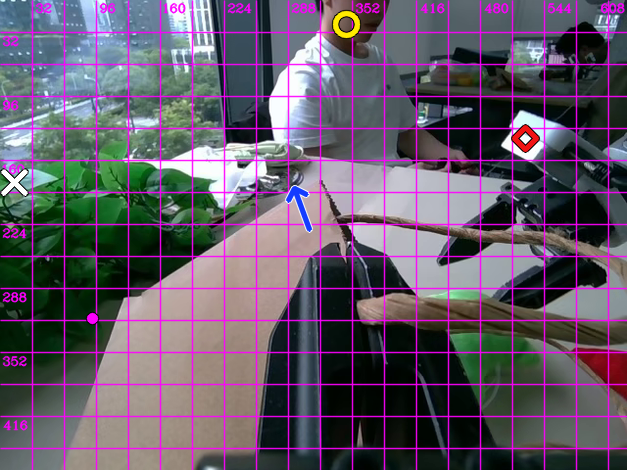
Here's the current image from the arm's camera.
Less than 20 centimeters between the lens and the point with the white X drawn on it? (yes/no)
No.

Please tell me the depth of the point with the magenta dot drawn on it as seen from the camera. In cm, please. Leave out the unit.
32.3

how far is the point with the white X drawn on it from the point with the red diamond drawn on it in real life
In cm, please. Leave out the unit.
38.5

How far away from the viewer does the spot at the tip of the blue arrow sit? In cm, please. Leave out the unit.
63.1

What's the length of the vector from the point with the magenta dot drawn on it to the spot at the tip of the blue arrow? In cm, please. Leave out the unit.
37.4

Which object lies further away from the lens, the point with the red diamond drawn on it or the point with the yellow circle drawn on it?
point with the yellow circle drawn on it

